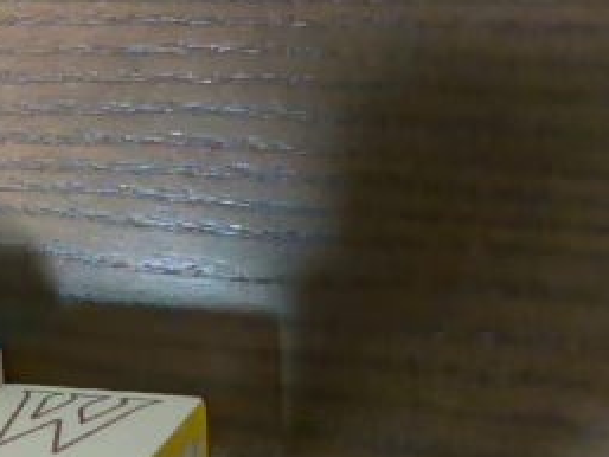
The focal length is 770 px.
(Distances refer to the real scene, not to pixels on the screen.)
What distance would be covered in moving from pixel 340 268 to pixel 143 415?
0.031 m

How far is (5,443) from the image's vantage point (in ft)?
0.267

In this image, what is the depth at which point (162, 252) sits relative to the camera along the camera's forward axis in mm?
102

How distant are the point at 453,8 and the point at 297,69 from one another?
0.064 feet

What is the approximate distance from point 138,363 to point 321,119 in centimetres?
4.1

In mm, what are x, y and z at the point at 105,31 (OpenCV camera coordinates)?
(-26, -25, 101)

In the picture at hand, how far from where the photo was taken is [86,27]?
3.97 inches

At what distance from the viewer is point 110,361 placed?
105 mm

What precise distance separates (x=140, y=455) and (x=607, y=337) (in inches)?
2.25

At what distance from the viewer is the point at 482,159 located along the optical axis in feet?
0.313

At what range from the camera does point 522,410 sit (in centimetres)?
9.7

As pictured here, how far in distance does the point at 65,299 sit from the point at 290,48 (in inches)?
1.80

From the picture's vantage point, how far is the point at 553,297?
96 mm

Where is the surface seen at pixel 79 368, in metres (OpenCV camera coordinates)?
(-0.032, 0.020, 0.106)

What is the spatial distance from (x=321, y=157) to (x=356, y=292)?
0.058 feet

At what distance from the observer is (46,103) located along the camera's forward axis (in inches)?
4.07

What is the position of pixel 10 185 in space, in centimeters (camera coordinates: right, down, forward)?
(-4.1, -0.6, 10.5)

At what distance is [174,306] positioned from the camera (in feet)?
0.338
